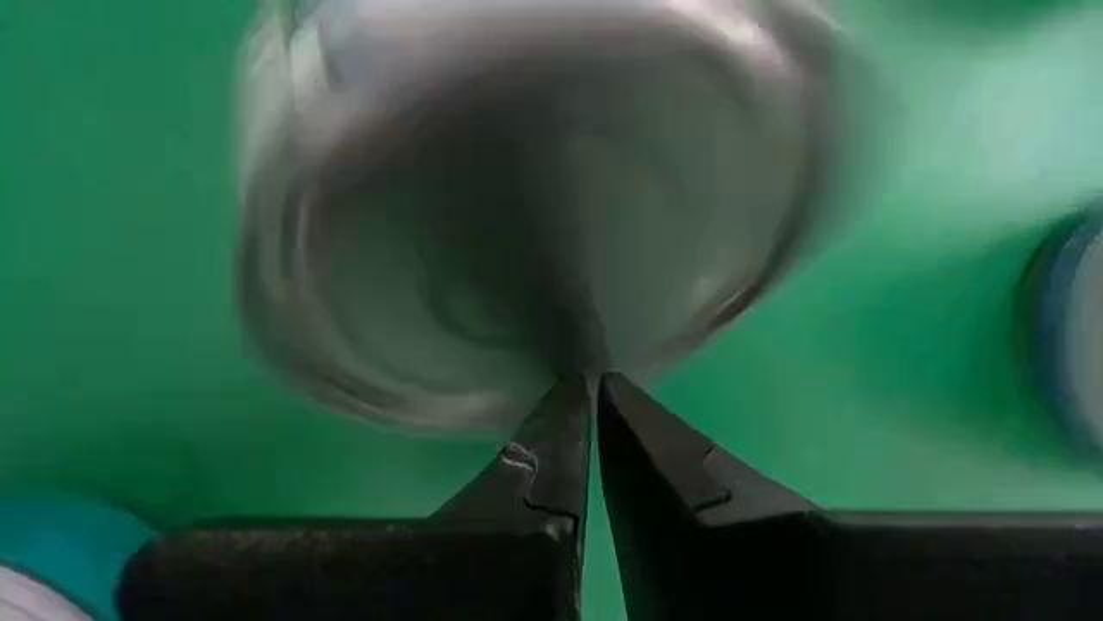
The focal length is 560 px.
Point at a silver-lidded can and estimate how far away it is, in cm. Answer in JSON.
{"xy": [535, 163], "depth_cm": 12.6}
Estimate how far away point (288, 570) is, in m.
0.034
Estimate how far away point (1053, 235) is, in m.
0.156
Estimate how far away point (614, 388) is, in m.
0.094
